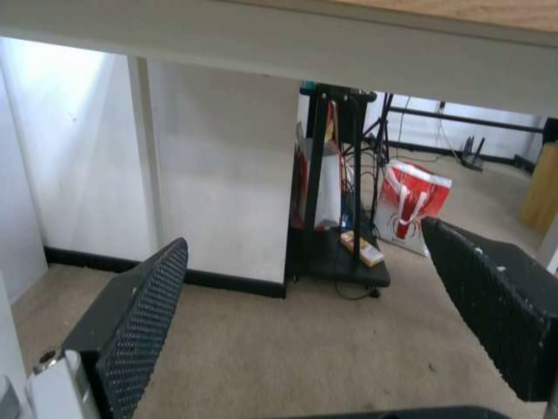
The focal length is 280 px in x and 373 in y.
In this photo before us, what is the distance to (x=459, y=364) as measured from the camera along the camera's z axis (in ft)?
2.975

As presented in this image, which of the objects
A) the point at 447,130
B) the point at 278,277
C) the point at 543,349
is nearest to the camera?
the point at 543,349

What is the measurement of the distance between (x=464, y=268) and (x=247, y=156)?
812mm

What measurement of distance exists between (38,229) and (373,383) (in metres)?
1.154

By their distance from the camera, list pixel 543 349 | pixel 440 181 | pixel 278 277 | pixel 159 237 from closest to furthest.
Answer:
1. pixel 543 349
2. pixel 159 237
3. pixel 278 277
4. pixel 440 181

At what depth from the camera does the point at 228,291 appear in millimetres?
1036

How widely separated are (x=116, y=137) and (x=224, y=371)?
0.624 metres

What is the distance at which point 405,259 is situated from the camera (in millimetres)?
1322

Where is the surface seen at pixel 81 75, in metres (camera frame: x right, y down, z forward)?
(-0.579, -0.307, 0.815)

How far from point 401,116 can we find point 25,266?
2.840m

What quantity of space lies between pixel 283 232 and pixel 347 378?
1.265 ft

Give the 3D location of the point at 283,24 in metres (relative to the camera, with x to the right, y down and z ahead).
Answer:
(0.003, -0.097, 0.190)

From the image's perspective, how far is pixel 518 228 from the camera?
172.4 cm

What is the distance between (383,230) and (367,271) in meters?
0.371

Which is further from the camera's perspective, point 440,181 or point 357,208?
point 440,181

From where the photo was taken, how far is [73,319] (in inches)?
34.26

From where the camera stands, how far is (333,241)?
4.005ft

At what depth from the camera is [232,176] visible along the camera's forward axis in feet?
2.935

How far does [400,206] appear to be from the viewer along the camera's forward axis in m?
1.321

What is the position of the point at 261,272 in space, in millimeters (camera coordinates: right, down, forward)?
(-63, 153, 1016)

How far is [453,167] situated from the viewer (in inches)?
100.44

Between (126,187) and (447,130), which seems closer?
(126,187)

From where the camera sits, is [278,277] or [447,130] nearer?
[278,277]
